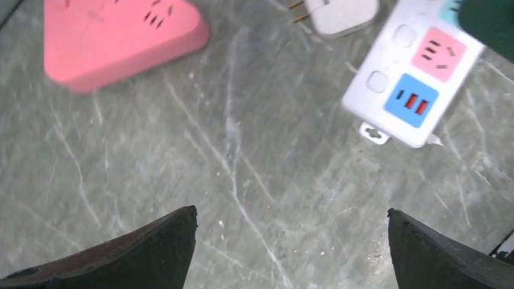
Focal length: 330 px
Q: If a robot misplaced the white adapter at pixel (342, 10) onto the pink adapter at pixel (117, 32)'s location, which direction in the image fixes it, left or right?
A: right
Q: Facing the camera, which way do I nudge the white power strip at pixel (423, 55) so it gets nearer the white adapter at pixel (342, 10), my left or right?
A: right
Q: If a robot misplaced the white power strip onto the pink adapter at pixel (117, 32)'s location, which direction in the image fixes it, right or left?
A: right
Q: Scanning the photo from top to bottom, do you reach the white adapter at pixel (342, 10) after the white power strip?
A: no
